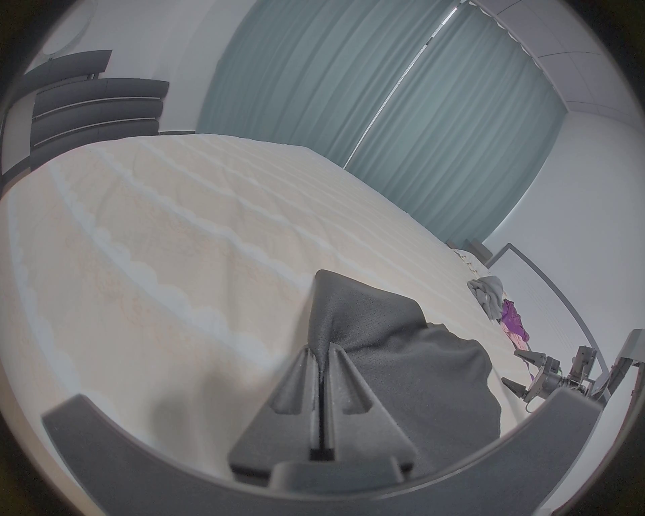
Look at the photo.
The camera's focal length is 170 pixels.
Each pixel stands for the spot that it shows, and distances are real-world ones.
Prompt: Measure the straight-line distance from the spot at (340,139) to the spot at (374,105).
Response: 41.2 cm

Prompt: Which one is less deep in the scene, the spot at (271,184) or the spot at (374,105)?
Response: The spot at (271,184)

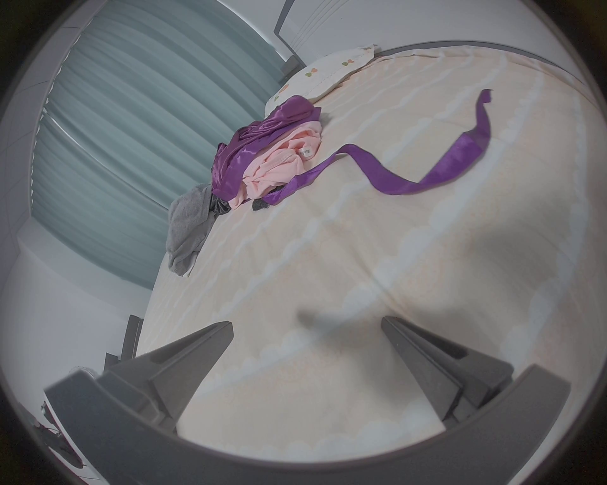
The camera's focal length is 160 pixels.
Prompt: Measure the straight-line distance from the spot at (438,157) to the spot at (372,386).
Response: 16.5 cm

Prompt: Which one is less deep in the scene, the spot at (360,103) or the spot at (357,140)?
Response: The spot at (357,140)

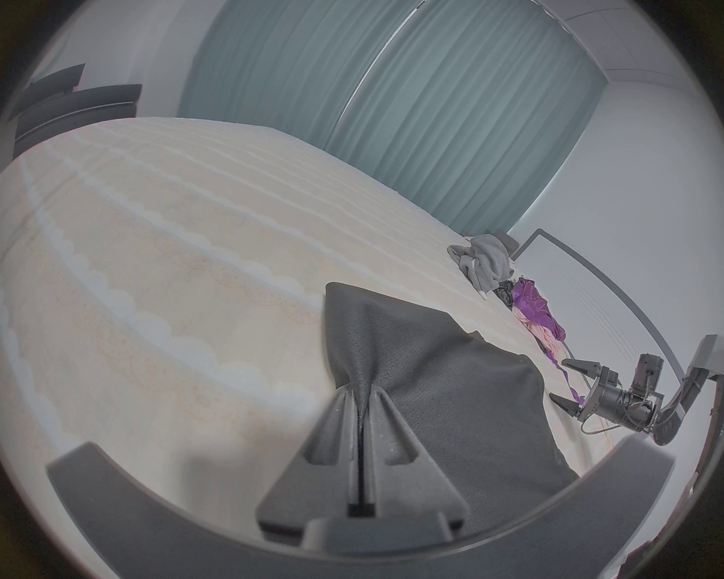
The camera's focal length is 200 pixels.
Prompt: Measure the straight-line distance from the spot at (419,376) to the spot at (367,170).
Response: 156.8 cm

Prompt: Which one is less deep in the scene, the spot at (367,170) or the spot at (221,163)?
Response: The spot at (221,163)

